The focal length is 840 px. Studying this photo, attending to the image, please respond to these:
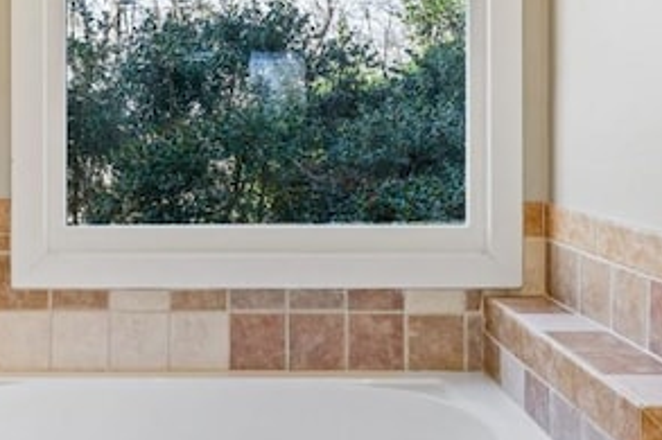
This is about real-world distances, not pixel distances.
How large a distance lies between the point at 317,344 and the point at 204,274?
1.16 ft

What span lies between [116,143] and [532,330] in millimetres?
1154

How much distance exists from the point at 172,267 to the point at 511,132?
971mm

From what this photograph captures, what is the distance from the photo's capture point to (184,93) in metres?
2.26

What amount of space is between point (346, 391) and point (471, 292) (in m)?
0.43

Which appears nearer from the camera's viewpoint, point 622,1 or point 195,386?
point 622,1

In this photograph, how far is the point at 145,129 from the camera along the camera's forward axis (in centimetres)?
226

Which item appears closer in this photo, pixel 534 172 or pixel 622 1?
pixel 622 1

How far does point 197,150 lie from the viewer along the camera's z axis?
2279 mm

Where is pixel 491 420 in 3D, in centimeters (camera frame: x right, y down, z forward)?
(35, 44, 201)

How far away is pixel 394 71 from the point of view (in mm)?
2320

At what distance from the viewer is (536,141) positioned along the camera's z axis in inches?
91.7

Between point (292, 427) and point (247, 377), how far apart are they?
17cm

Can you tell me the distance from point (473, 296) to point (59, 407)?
3.68 feet

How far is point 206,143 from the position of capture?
7.48ft

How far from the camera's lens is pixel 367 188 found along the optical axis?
2.35 m

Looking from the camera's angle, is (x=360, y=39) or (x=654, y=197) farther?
(x=360, y=39)

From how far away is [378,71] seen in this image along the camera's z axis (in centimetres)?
232

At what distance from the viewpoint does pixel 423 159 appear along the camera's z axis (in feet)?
7.74

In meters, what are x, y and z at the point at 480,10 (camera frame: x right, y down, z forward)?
(0.40, -0.57, 2.29)

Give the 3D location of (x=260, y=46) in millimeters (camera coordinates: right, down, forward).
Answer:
(-193, -477, 2270)
